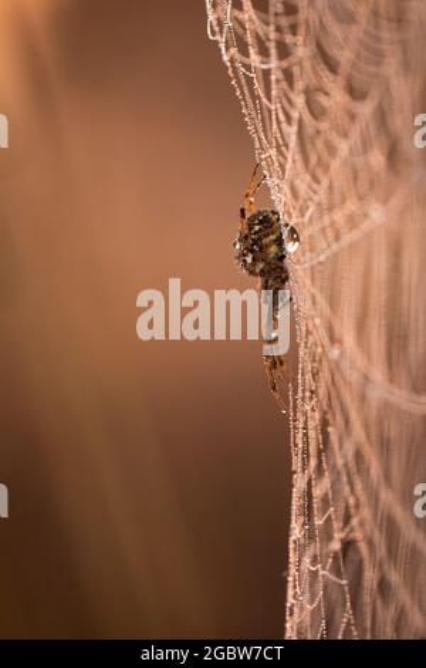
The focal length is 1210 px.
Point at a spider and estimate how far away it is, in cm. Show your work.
Position in the image: (264, 260)
Endpoints: (256, 167), (281, 405)
Apparent size = sqrt((281 - 256)^2 + (405 - 167)^2) = 239 px
True size ≈ 2.1 cm
Distance from the camera = focal length * true size / apparent size = 1210 * 2.1 / 239 = 10.6 cm
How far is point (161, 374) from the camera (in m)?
0.136
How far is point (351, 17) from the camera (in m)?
0.100
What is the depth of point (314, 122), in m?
0.107
